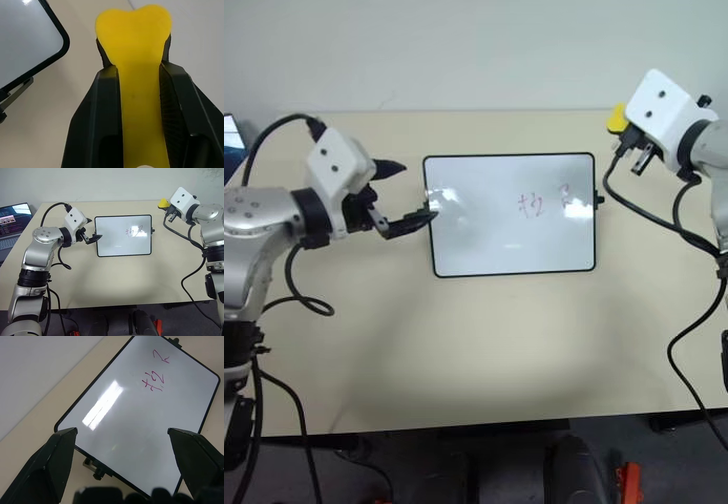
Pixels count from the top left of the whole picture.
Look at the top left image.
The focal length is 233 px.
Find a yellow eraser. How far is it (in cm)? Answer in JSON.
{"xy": [133, 30], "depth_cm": 10.1}
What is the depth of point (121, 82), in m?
0.093
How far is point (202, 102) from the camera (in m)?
0.068
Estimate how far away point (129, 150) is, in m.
0.085
